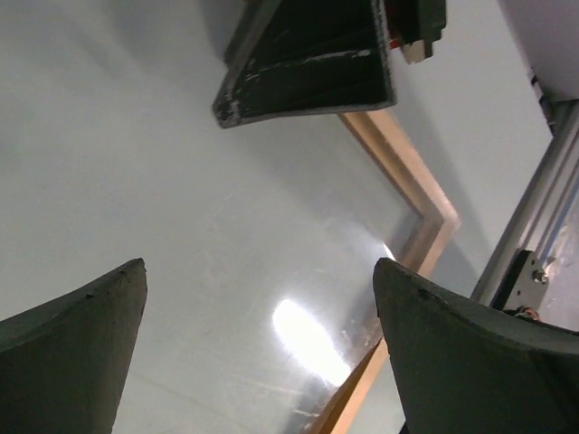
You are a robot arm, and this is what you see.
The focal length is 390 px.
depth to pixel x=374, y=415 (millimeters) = 330
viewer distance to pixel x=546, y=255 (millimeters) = 474
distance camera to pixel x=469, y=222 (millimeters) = 383
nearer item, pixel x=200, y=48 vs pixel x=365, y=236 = pixel x=200, y=48
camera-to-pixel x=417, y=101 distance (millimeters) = 324
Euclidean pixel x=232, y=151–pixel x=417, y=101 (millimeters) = 175
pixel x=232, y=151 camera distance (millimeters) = 231
